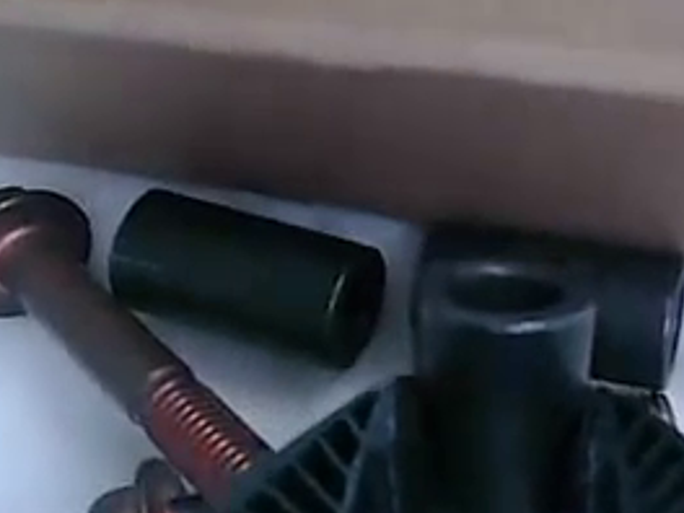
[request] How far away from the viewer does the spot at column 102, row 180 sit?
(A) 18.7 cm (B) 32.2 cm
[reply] A
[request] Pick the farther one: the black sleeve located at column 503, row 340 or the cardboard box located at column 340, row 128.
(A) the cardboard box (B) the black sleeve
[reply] A
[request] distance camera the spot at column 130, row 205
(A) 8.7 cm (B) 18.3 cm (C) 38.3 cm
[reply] B
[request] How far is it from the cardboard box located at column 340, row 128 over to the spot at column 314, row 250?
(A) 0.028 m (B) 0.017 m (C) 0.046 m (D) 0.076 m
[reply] B
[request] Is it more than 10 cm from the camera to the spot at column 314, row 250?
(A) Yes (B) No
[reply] A
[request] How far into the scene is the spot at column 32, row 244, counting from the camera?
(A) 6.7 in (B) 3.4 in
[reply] A
